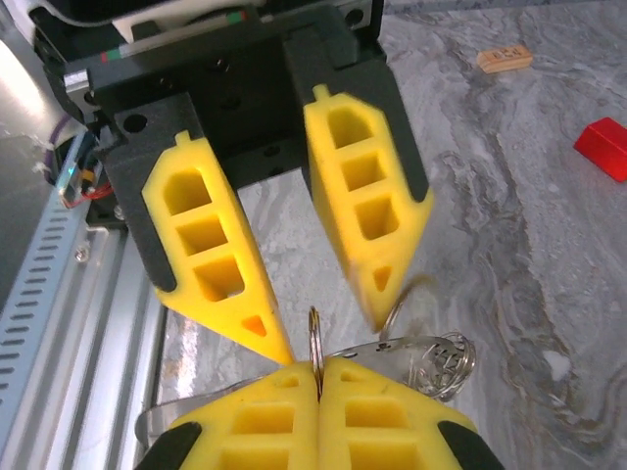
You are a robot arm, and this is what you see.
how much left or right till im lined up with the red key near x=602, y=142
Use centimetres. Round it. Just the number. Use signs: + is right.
28

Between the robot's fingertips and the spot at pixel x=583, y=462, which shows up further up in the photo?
the robot's fingertips

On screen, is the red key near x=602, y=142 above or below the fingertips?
above

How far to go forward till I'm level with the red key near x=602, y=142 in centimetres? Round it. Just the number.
31

